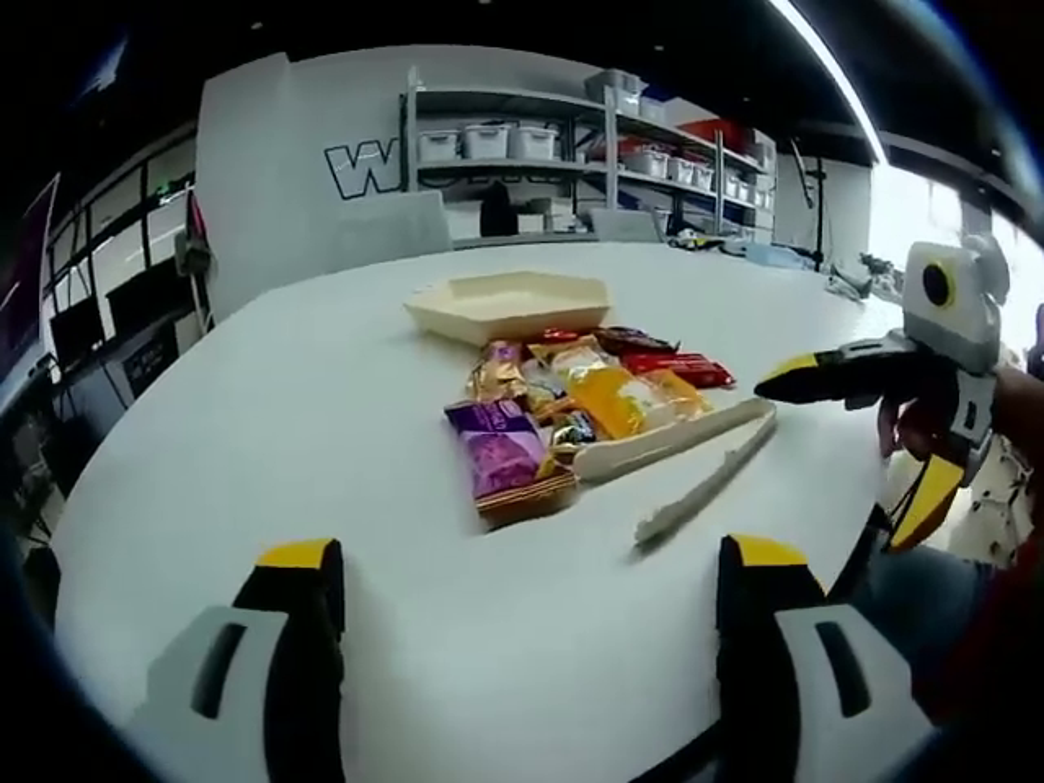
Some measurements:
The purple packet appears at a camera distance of 6 inches.
